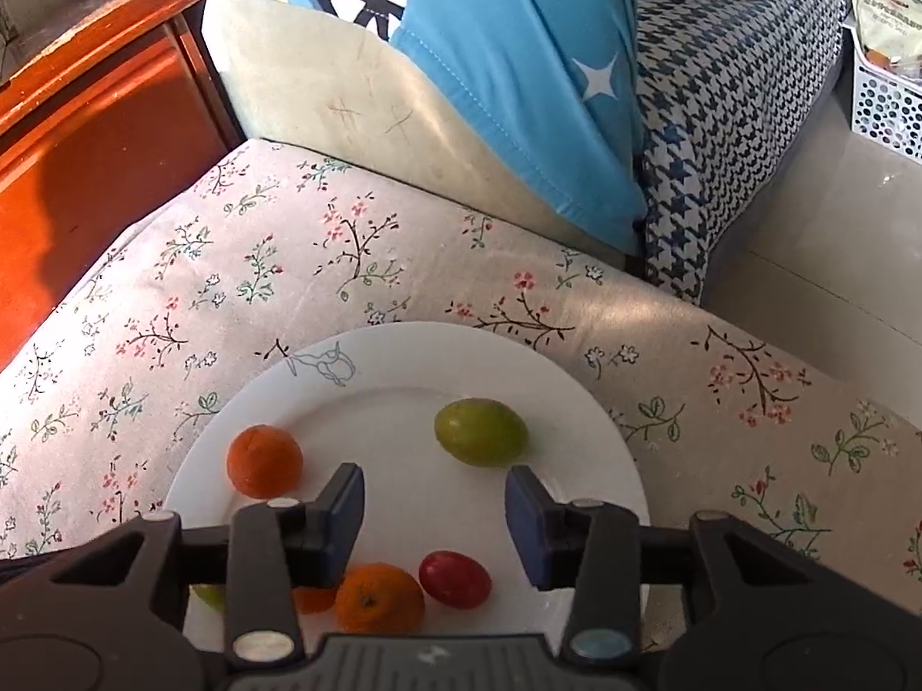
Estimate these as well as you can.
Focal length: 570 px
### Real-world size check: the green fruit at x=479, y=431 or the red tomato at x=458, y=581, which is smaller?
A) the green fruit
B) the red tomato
B) the red tomato

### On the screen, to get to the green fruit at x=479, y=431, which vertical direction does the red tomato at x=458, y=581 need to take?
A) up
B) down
A) up

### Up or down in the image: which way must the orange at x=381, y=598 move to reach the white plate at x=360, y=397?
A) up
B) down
A) up

